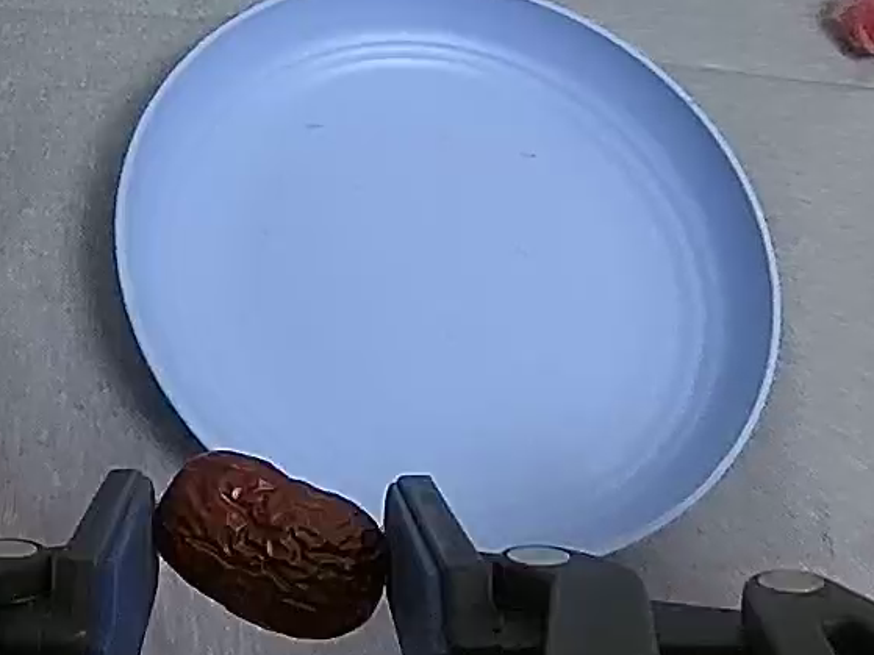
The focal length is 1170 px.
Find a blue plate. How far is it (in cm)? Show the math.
Location: (437, 229)
Endpoints: (130, 143), (774, 365)
Span in pixels = √((774 - 130)² + (365 - 143)²) = 681 px
Real span ≈ 19.7 cm
Depth = focal length · real span / span in pixels = 1170 · 19.7 / 681 = 33.8 cm
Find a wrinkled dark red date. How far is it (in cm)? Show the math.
Location: (280, 554)
Endpoints: (239, 614), (302, 483)
Span in pixels = √((302 - 239)² + (614 - 483)²) = 145 px
Real span ≈ 1.8 cm
Depth = focal length · real span / span in pixels = 1170 · 1.8 / 145 = 14.5 cm
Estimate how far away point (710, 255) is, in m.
0.344
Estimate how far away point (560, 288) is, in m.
0.340
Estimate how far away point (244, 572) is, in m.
0.137
